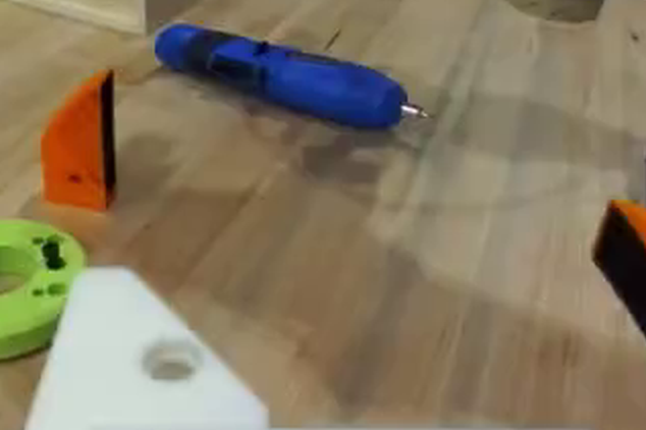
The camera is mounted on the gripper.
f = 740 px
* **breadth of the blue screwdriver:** 4.1 cm
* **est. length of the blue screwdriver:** 21.9 cm
